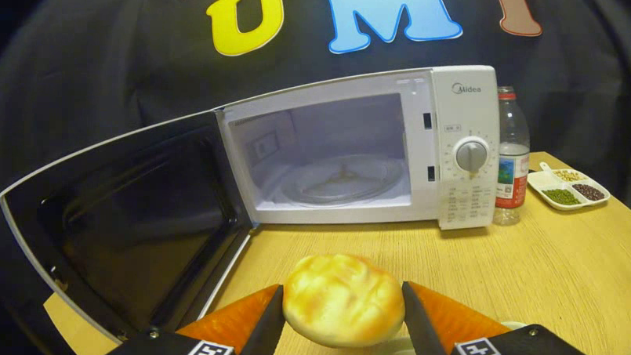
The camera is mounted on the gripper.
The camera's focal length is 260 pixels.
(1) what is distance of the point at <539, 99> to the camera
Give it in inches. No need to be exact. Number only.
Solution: 18
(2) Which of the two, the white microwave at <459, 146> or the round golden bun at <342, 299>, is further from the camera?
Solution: white microwave
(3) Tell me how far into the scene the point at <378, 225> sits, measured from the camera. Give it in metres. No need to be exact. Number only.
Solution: 0.39
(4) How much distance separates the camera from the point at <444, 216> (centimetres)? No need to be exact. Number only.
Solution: 31
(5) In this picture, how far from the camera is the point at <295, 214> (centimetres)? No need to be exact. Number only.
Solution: 42
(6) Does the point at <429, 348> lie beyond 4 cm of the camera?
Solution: Yes
